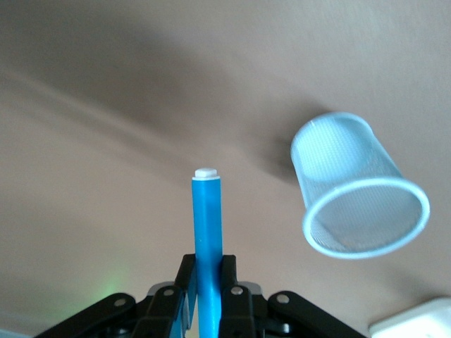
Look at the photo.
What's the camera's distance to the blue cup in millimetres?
about 249 millimetres
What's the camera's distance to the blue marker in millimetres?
about 141 millimetres
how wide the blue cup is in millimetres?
about 83 millimetres
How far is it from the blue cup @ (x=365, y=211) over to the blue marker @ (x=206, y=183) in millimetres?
about 177 millimetres
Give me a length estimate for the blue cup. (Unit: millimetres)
about 129 millimetres
